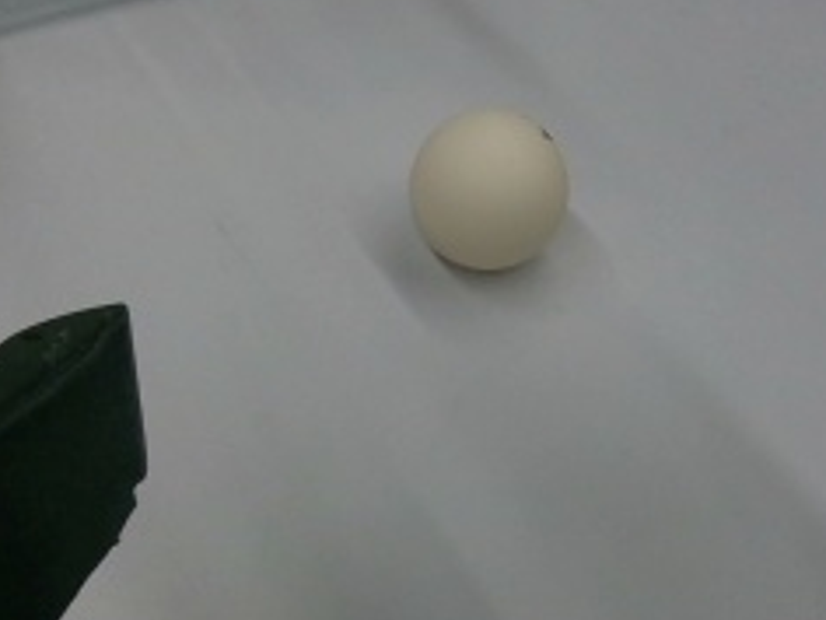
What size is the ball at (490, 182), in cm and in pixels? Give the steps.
True span ≈ 3.9 cm
Endpoints: (490, 110), (490, 271)
Apparent span = 271 − 110 = 161 px
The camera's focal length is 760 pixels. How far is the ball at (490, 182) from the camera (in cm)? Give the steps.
Distance = focal length × true span ÷ apparent span = 760 × 3.9 ÷ 161 = 18.4 cm
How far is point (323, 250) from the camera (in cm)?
20.0
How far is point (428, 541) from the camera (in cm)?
15.8
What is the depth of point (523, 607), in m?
0.151
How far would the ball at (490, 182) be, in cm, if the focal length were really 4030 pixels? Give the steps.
Distance = focal length × true span ÷ apparent span = 4030 × 3.9 ÷ 161 = 97.6 cm
